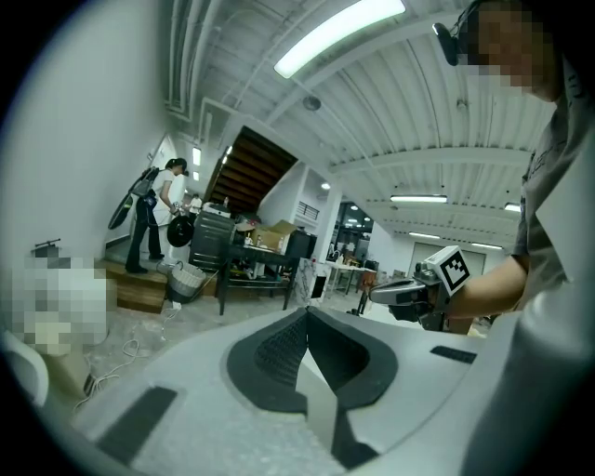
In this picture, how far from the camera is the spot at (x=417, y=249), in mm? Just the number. 4831
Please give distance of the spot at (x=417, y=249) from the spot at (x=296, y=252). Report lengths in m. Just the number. 5.243
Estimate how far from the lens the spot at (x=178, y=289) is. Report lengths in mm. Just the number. 1207
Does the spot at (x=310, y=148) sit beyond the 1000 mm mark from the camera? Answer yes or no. Yes.
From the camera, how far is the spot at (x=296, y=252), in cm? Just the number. 291.3
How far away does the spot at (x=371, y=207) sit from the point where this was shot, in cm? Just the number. 414.1
